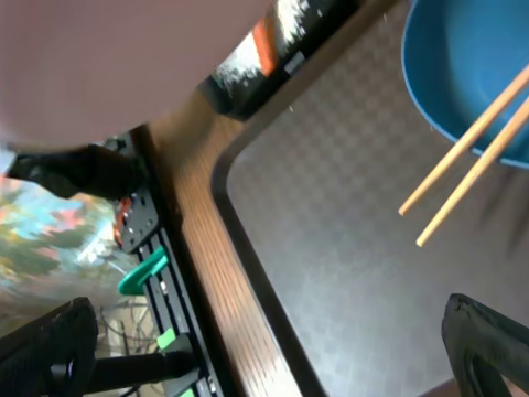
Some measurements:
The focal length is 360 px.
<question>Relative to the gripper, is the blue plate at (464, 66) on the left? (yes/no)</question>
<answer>no</answer>
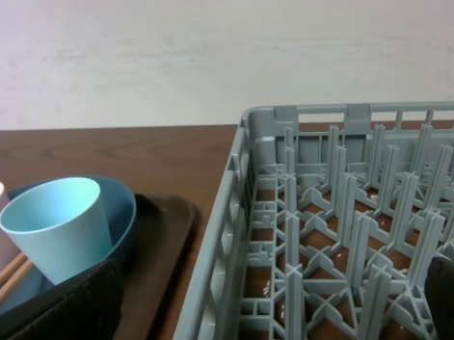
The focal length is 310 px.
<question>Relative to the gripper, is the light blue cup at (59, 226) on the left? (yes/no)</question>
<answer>yes</answer>
